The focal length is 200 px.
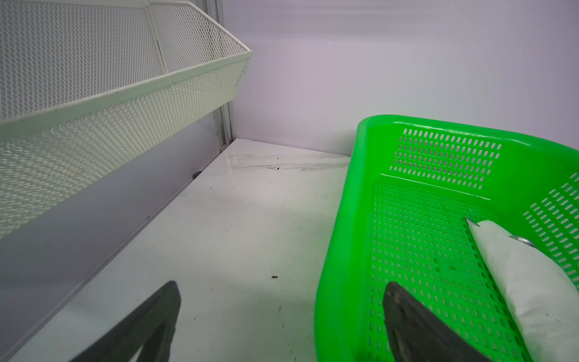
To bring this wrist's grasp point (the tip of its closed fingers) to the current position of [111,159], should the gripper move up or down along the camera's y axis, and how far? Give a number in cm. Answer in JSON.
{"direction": "up", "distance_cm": 6.3}

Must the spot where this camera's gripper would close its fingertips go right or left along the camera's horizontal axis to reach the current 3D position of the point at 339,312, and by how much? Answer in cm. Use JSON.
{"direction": "right", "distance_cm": 2.9}

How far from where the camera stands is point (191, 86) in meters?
0.169

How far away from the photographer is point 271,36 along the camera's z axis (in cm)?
39.4

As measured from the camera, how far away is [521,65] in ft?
1.030

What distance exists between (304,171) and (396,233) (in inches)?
7.00

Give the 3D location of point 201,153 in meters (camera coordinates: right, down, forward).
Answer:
(-0.175, -0.049, 0.429)

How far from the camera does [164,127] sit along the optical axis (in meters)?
0.173

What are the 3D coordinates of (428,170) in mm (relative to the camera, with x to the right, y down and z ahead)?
(236, -12, 333)

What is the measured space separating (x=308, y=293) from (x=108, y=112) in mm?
213

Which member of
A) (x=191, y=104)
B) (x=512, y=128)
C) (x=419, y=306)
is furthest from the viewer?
(x=512, y=128)

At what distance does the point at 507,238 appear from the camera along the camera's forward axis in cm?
23.7

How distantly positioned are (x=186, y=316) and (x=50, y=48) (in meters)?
0.251

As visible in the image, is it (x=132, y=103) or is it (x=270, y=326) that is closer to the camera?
(x=132, y=103)

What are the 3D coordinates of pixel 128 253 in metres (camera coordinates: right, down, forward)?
(-0.192, 0.086, 0.250)

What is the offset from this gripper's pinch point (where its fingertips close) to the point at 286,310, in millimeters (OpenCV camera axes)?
(2, 70, 105)

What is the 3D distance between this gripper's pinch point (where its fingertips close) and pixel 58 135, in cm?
12.7

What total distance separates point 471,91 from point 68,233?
62.0 cm

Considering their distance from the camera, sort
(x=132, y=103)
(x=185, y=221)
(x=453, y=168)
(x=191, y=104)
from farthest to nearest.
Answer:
(x=453, y=168) > (x=185, y=221) > (x=191, y=104) > (x=132, y=103)

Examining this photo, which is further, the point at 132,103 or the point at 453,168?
the point at 453,168

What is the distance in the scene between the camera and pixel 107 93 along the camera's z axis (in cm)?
10.4

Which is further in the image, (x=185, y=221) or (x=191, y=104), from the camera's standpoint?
(x=185, y=221)

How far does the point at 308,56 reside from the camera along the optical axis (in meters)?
0.393

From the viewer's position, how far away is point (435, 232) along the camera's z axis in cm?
26.7

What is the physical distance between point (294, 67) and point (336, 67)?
0.274ft

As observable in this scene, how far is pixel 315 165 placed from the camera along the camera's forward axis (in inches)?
15.62

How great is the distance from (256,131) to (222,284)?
1.168 ft
